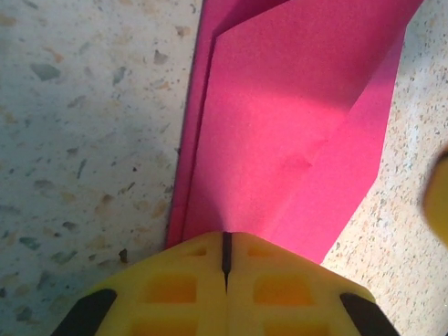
> Current distance from fingertips to the paper at pixel column 295, row 112 in metres? Return JSON.
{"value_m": 0.041}
